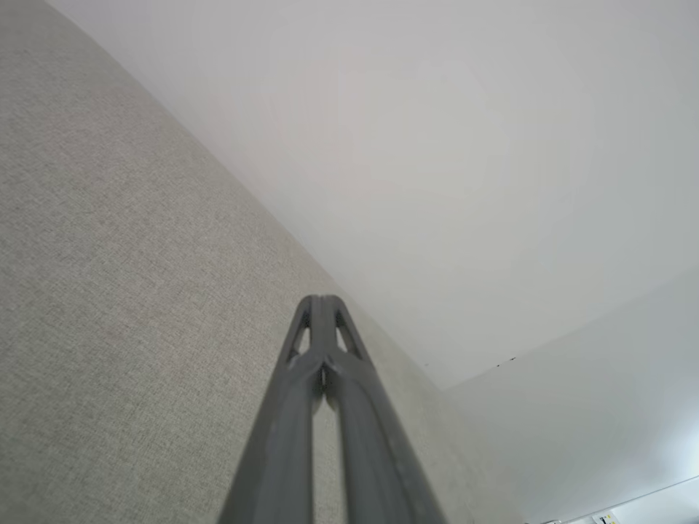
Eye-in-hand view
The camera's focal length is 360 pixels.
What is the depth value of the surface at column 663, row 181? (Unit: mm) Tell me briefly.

The surface at column 663, row 181 appears at a camera distance of 628 mm.

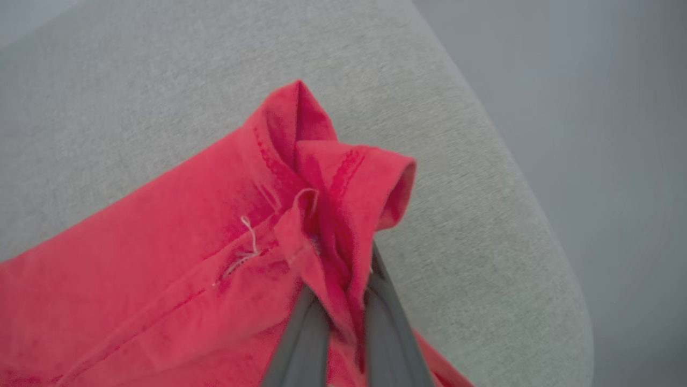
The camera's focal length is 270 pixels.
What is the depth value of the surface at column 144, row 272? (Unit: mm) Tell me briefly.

The surface at column 144, row 272 appears at a camera distance of 156 mm.

